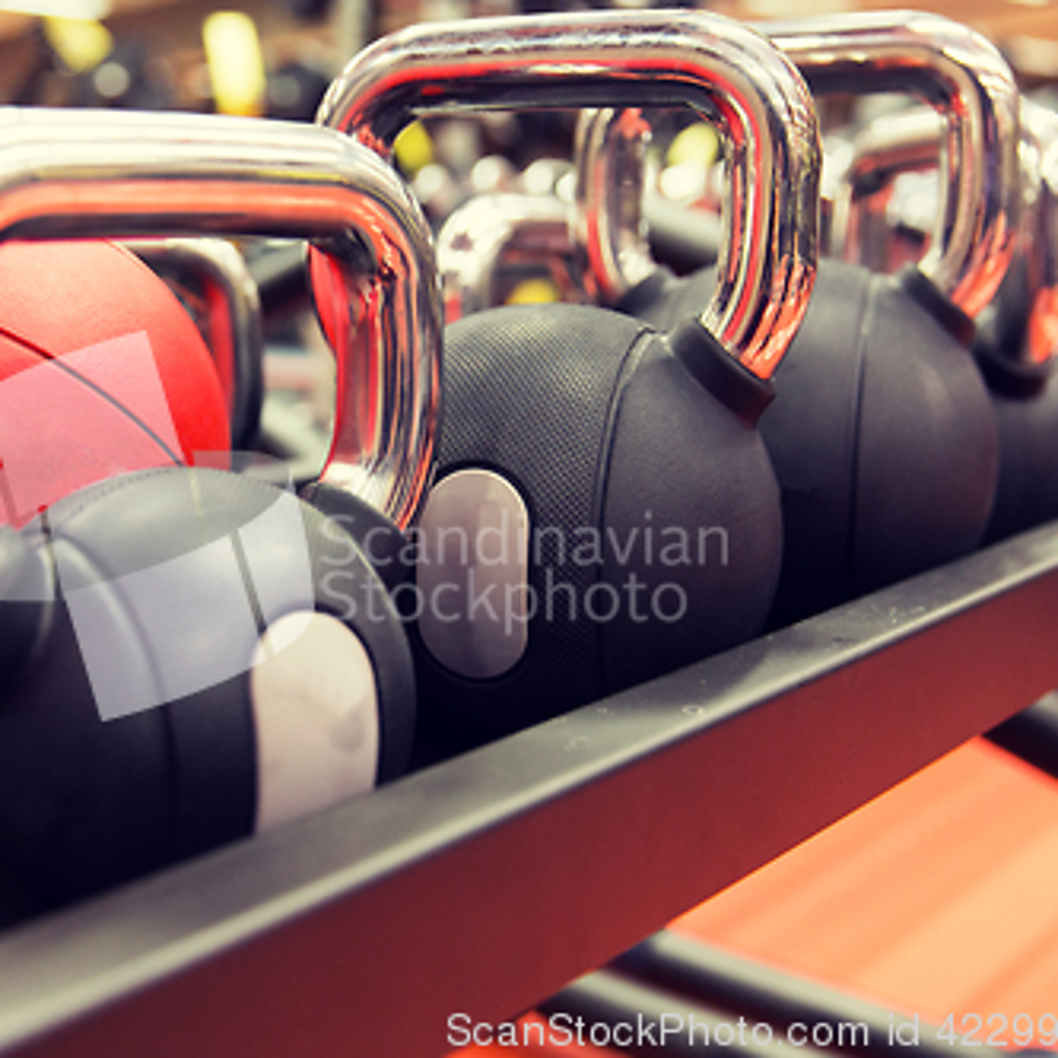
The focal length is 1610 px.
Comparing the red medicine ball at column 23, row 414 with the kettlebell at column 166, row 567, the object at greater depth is the red medicine ball.
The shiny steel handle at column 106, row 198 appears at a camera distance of 0.530 m.
